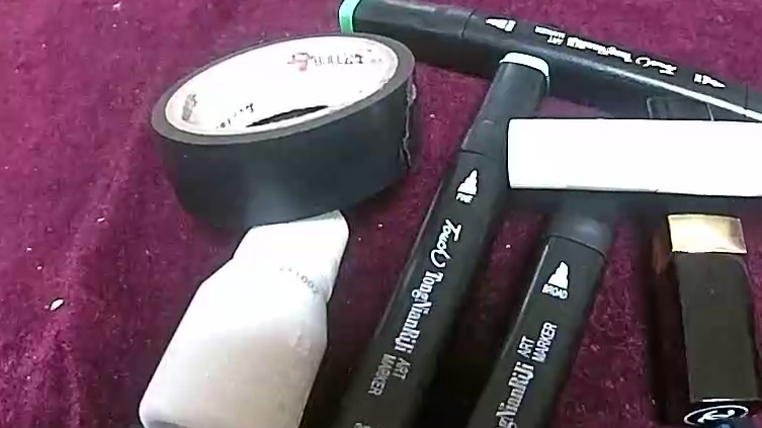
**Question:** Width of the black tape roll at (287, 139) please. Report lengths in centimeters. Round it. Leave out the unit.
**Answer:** 5

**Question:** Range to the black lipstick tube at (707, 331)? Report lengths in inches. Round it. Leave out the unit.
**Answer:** 4

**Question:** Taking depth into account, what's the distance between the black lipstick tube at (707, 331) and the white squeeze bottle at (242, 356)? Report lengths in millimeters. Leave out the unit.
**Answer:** 81

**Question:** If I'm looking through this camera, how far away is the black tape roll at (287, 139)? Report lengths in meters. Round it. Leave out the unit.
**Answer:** 0.11

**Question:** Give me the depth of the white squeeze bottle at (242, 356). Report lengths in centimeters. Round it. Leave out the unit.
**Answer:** 10

